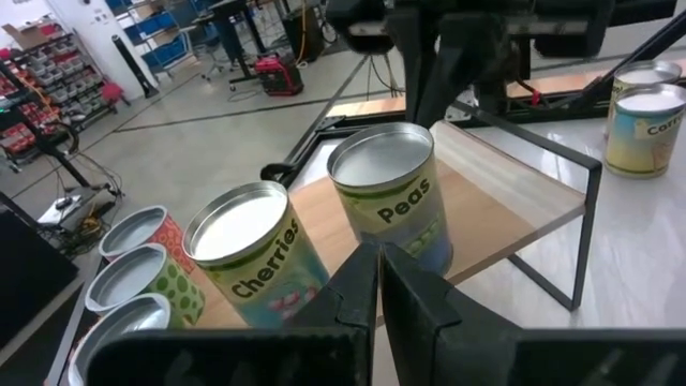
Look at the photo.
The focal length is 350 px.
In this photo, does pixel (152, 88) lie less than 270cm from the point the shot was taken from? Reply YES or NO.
NO
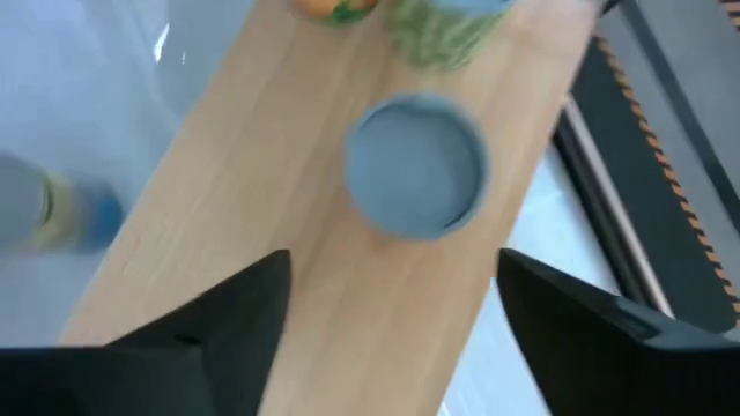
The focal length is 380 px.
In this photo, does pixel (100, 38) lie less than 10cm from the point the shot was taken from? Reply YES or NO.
NO
